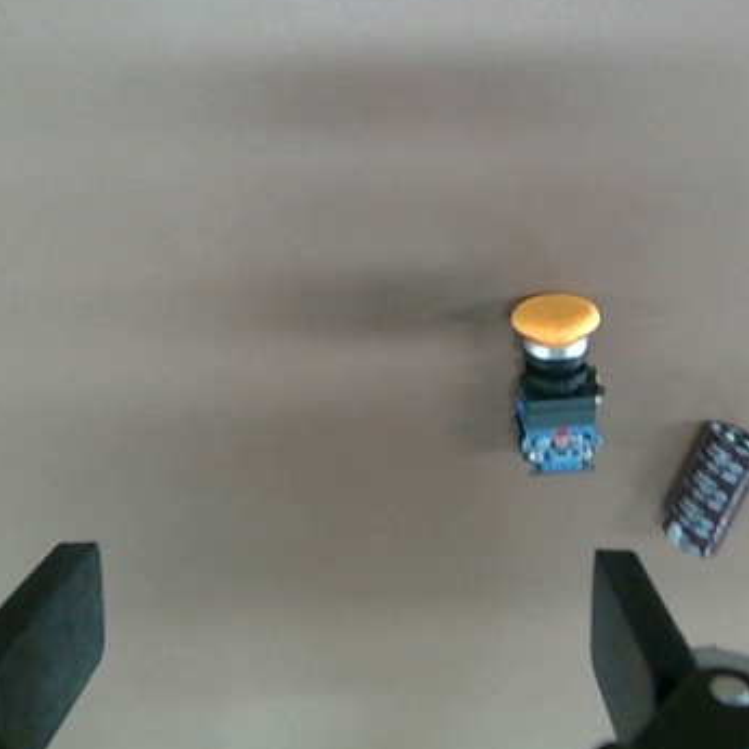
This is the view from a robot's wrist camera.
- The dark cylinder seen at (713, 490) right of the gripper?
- yes
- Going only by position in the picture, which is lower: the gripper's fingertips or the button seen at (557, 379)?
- The gripper's fingertips are lower in the picture.
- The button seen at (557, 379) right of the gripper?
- yes
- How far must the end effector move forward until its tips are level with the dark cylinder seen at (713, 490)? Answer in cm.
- The forward offset of the dark cylinder seen at (713, 490) from the gripper's fingertips along the tool axis is 23 centimeters.
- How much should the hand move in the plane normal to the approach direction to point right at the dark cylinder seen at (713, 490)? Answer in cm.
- To line the gripper up with the dark cylinder seen at (713, 490) in its own frame, it should move 16 centimeters to the right and 7 centimeters down.
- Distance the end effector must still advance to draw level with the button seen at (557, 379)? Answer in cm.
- The along-axis distance from the fingertips to the button seen at (557, 379) works out to 21 centimeters.
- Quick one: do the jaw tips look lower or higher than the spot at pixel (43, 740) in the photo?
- The jaw tips are higher in the photo.
